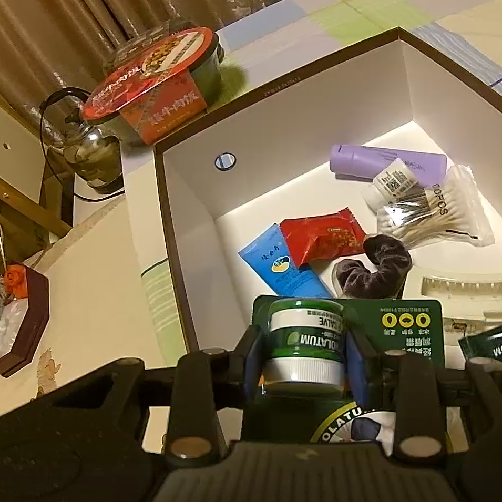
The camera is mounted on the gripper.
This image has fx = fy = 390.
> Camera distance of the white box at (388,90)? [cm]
35.4cm
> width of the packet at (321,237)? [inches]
1.4in
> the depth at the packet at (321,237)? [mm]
314mm
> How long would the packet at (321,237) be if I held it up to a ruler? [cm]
6.7cm
